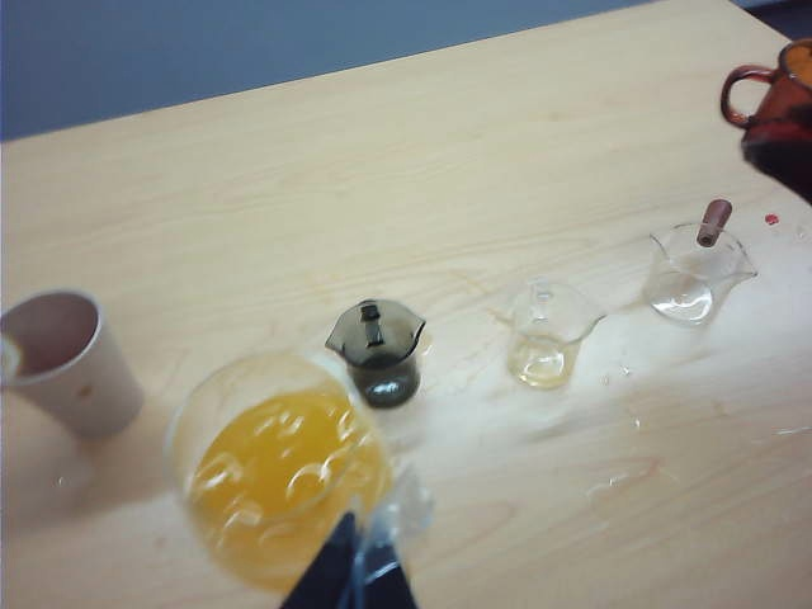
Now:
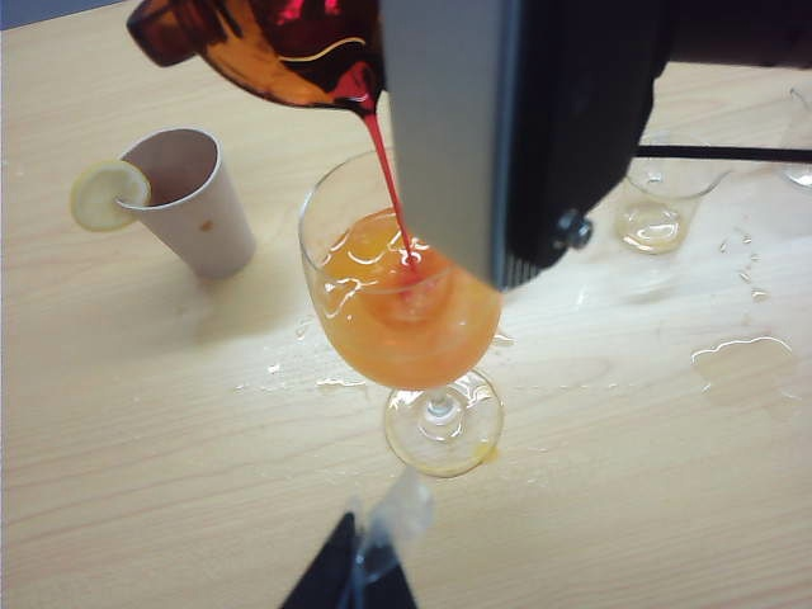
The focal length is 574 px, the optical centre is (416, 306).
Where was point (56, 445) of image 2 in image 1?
out of view
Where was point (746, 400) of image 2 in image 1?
[642, 537]
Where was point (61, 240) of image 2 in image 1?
out of view
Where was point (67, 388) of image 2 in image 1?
out of view
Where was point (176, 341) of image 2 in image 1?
[50, 517]
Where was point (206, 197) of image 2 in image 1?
[84, 362]
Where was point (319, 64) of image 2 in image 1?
moved
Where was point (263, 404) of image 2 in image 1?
[147, 586]
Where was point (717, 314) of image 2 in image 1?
[607, 448]
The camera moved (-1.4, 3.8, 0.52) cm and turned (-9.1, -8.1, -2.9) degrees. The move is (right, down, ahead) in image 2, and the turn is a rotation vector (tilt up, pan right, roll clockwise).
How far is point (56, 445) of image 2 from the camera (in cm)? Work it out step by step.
Match in image 1: out of view, so can't triangulate
Estimated depth ~ 39.4 cm
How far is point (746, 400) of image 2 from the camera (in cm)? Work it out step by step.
Match in image 1: (642, 537)
Lens distortion: small
Corrected for the turn = (642, 537) rotated by (9.1, 8.1, 2.9) degrees = (717, 461)
Disparity in y = 461 - 400 = 61 px
Pixels from centre = 461 - 306 = 155 px
Depth = (focal length * move down - pixels from centre * move ahead) / disparity = (574 * 3.8 - 155 * 0.52) / 61 = (2181.2 - 80.6) / 61 = 2100.6 / 61 = 34.4 cm
